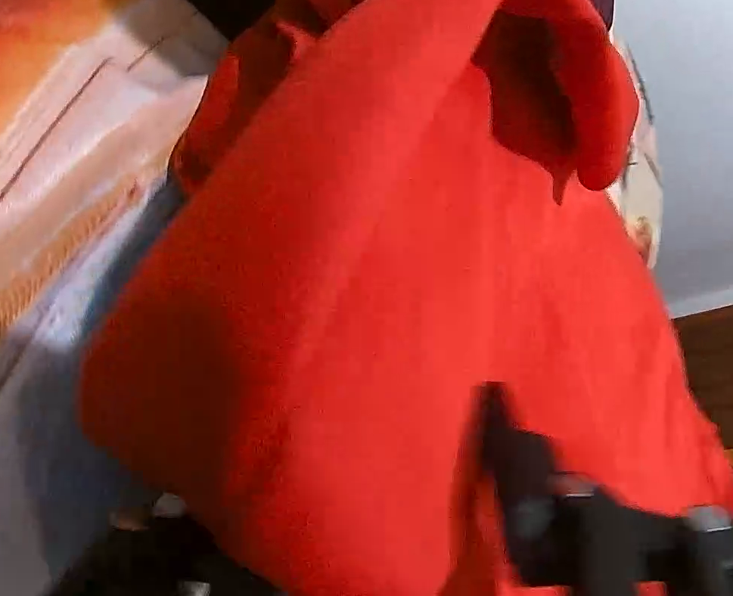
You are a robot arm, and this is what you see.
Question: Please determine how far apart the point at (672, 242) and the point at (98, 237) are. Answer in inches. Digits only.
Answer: 81.7

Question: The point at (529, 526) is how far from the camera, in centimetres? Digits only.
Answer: 7.0

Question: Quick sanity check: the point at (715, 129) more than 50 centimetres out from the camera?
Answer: yes

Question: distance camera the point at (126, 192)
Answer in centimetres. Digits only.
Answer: 10.1

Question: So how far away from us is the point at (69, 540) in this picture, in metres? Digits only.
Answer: 0.085

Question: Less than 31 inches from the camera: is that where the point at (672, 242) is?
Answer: no

